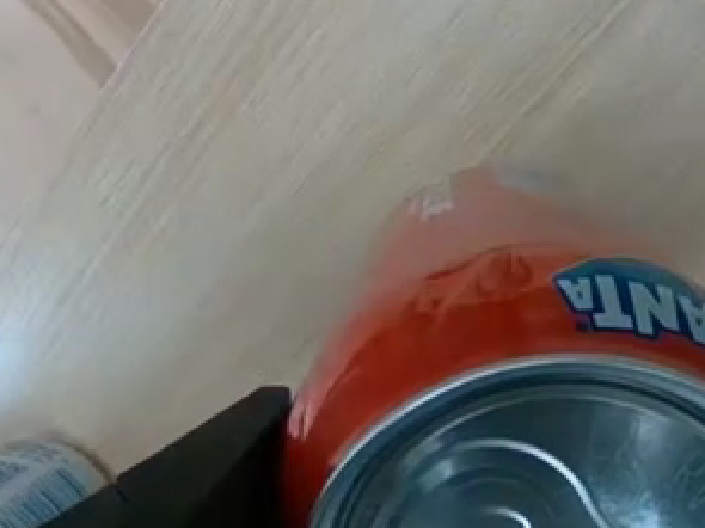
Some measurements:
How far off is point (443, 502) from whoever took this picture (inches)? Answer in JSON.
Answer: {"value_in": 3.0}
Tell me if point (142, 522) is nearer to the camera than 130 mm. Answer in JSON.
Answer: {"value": true}
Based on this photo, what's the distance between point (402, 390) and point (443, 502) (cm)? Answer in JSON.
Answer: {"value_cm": 1.2}
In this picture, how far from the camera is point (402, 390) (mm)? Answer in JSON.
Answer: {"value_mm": 75}
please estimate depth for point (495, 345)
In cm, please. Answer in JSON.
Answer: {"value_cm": 7.3}
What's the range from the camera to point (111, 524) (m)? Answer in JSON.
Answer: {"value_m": 0.067}
